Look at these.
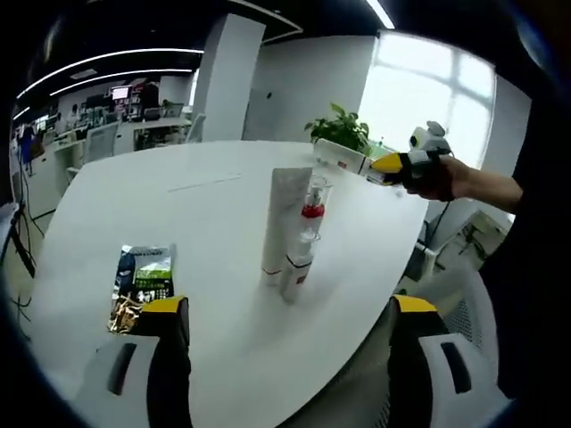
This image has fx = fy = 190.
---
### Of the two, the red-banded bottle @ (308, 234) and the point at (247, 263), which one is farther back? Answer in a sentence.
Given the red-banded bottle @ (308, 234) and the point at (247, 263), the farther one from the lens is the point at (247, 263).

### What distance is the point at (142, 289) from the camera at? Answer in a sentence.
Relative to the camera, the point at (142, 289) sits at a depth of 8.2 inches.

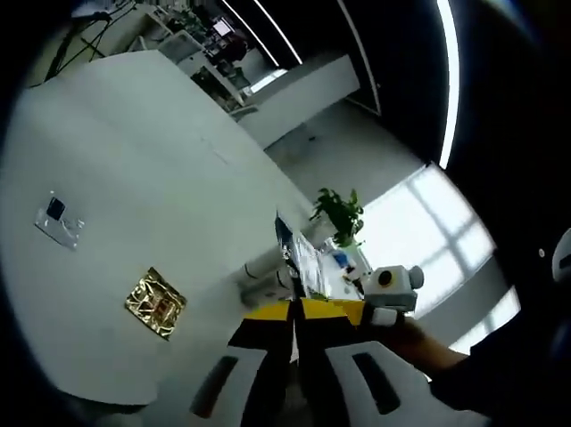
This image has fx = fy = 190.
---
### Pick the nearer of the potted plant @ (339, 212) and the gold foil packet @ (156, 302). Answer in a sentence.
Checking the potted plant @ (339, 212) against the gold foil packet @ (156, 302), the one with less depth is the gold foil packet.

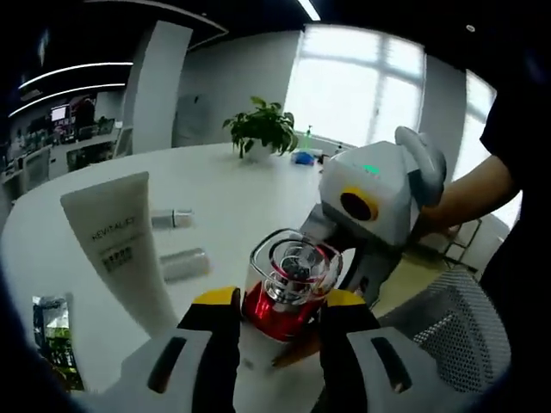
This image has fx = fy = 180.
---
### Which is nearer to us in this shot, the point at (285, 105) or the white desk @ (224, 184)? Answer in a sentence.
In the comparison between the point at (285, 105) and the white desk @ (224, 184), the closer to the camera is the white desk @ (224, 184).

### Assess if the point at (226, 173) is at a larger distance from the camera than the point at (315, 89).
No

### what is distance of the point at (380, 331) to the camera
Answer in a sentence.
The camera's distance to the point at (380, 331) comes out to 2.1 inches.

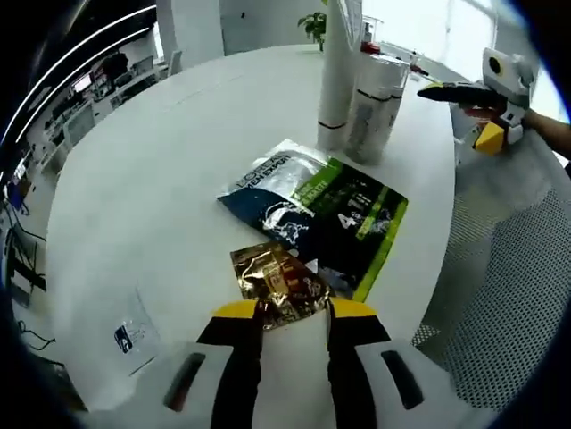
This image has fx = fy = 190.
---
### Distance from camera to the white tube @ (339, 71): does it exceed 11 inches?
No

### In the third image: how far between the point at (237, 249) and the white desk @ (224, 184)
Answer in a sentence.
Going straight from the point at (237, 249) to the white desk @ (224, 184) covers 13.3 inches.

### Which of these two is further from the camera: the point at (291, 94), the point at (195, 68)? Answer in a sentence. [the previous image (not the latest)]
Of the point at (291, 94) and the point at (195, 68), the more remote from the camera is the point at (195, 68).

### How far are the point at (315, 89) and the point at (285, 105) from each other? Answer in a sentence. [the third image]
Between the point at (315, 89) and the point at (285, 105), the distance is 19.1 inches.

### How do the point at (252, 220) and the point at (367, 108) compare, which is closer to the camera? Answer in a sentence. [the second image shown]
Of the point at (252, 220) and the point at (367, 108), the shallower in depth is the point at (252, 220).

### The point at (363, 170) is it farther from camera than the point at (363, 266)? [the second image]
Yes

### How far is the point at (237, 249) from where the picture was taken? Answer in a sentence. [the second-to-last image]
The point at (237, 249) has a depth from the camera of 12.6 inches.

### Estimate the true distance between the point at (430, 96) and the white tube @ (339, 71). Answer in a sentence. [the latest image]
In the real scene, the point at (430, 96) and the white tube @ (339, 71) are separated by 6.9 inches, point to point.

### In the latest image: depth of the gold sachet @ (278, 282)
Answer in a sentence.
The camera sees the gold sachet @ (278, 282) at a depth of 5.2 inches.

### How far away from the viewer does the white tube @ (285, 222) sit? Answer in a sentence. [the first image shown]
The distance between the lens and the white tube @ (285, 222) is 9.1 inches.

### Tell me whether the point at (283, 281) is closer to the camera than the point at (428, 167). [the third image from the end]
Yes

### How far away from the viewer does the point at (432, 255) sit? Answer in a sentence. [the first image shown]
The depth of the point at (432, 255) is 31.6 inches.

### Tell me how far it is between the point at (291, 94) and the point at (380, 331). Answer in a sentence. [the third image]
Between the point at (291, 94) and the point at (380, 331), the distance is 105.5 inches.

